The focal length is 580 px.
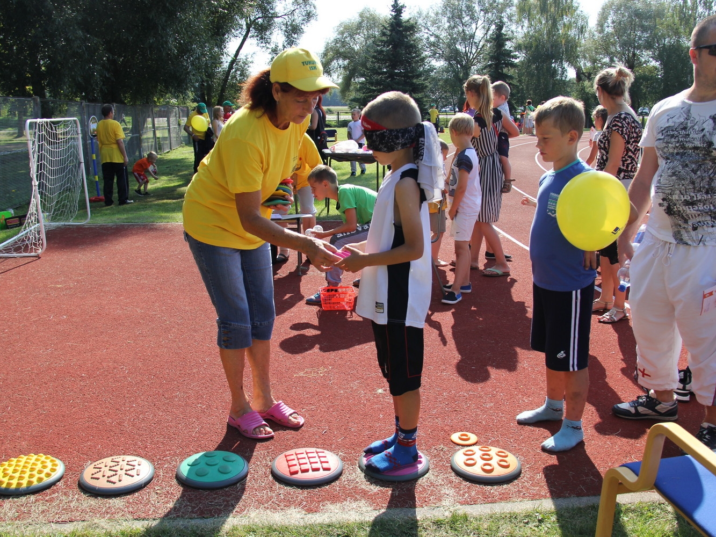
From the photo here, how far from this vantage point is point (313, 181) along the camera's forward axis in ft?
20.8

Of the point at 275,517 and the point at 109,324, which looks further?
the point at 109,324

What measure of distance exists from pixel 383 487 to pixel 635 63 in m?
72.3

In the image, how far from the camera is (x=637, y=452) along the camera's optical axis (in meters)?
3.44

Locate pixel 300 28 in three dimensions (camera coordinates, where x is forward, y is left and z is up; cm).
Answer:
(4094, 404, 1686)

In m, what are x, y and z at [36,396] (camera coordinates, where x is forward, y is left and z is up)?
(4.20, 2.32, -0.92)

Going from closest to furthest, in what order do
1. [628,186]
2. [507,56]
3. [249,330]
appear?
[249,330]
[628,186]
[507,56]

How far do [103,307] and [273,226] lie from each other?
12.5 feet

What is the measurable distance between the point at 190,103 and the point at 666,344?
4350 cm

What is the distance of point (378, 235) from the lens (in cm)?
295

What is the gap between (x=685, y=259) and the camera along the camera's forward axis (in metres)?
3.20

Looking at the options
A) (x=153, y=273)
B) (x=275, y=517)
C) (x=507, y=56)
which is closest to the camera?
(x=275, y=517)

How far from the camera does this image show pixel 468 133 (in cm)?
598

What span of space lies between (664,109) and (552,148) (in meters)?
0.66

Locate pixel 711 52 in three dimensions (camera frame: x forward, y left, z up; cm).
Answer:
(301, -181, 111)

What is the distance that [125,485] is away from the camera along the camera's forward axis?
3074mm

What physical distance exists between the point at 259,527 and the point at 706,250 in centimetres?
271

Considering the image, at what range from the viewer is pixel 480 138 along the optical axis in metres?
6.82

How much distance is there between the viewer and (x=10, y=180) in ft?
42.6

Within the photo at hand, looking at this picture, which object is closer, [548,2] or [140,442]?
[140,442]

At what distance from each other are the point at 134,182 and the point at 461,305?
14.3 meters

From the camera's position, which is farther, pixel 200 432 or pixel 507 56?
pixel 507 56

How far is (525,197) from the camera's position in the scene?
5.00 metres
